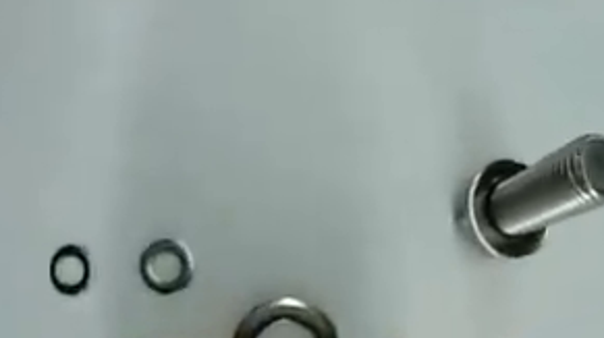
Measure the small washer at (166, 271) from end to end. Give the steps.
Real span: about 1.9 cm
Opposite edges: (166, 239), (166, 293)
Span in the image = 293 - 239 = 54 px
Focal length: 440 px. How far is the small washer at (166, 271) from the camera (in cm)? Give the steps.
Distance = focal length * real span / span in the image = 440 * 1.9 / 54 = 15.5 cm
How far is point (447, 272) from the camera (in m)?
0.141
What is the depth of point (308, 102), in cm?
16.2
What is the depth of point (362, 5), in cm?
17.5
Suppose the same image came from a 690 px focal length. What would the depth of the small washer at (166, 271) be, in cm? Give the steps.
Distance = focal length * real span / span in the image = 690 * 1.9 / 54 = 24.3 cm
